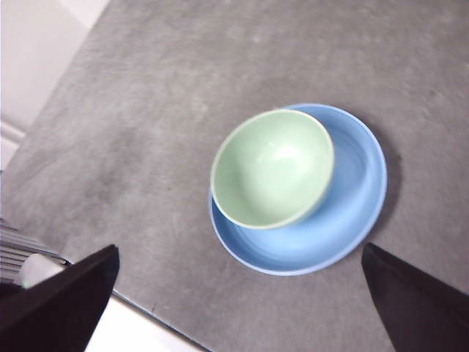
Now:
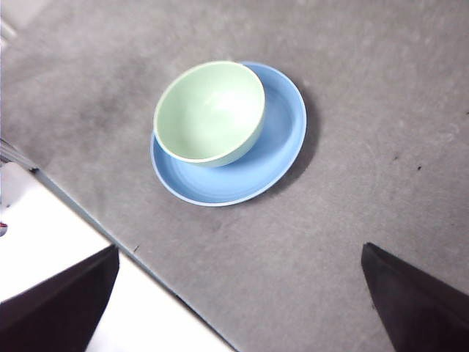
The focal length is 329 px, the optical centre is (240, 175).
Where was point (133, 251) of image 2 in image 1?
[151, 311]
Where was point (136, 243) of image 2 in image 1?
[154, 302]
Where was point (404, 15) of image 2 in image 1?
[351, 23]
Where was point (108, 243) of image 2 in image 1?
[127, 309]
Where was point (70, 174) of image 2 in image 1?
[84, 251]
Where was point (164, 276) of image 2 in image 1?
[183, 329]
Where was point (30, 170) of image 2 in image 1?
[50, 257]
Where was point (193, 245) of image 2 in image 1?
[205, 291]
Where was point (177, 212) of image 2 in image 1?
[184, 262]
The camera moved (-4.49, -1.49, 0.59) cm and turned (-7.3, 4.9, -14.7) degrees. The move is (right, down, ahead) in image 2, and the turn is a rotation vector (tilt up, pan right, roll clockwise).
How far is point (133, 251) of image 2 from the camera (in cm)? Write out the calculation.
Same point in image 1: (151, 311)
Lens distortion: small
Corrected for the turn = (151, 311) rotated by (7.3, -4.9, 14.7) degrees = (98, 238)
Shift in x = 98 - 133 = -35 px
Pixels from centre = 98 - 240 = -142 px
Depth = (focal length * move right - pixels from centre * move ahead) / shift = (329 * (-4.49) - (-142) * 0.59) / (-35) = (-1477.21 - (-83.78)) / (-35) = -1393.43 / (-35) = 39.8 cm
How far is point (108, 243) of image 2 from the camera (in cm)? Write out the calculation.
Same point in image 1: (127, 309)
Lens distortion: small
Corrected for the turn = (127, 309) rotated by (7.3, -4.9, 14.7) degrees = (74, 231)
Shift in x = 74 - 108 = -34 px
Pixels from centre = 74 - 240 = -166 px
Depth = (focal length * move right - pixels from centre * move ahead) / shift = (329 * (-4.49) - (-166) * 0.59) / (-34) = (-1477.21 - (-97.94)) / (-34) = -1379.27 / (-34) = 40.6 cm
